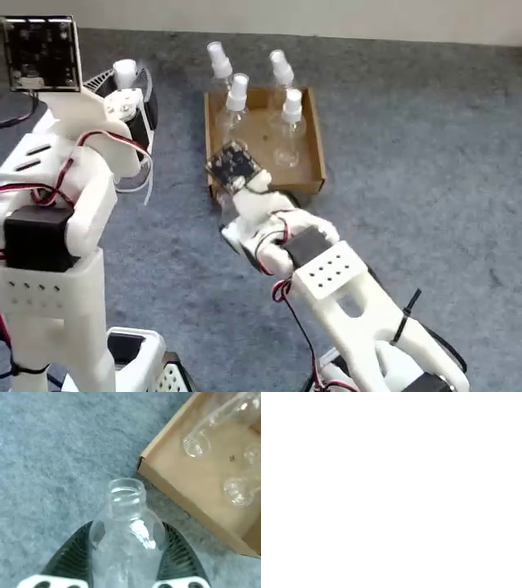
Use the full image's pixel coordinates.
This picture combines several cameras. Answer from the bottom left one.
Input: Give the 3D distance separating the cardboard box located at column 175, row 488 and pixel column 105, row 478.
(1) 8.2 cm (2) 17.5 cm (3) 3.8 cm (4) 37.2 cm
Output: 1
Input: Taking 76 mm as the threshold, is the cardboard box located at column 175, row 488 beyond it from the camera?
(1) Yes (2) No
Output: 1
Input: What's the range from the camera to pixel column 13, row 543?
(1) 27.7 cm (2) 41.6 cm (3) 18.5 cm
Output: 3
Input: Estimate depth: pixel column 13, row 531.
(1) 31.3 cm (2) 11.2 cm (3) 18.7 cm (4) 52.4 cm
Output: 3
